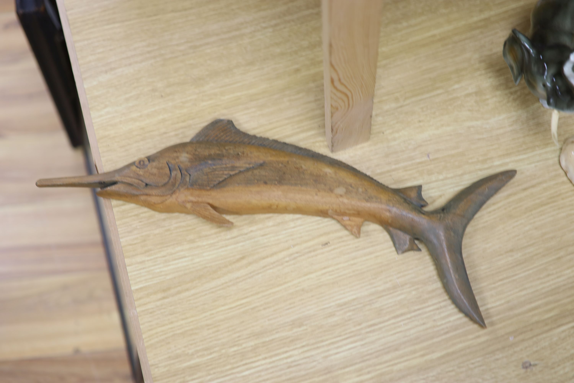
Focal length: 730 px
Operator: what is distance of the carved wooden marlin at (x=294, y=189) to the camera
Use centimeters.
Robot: 71.3 centimeters
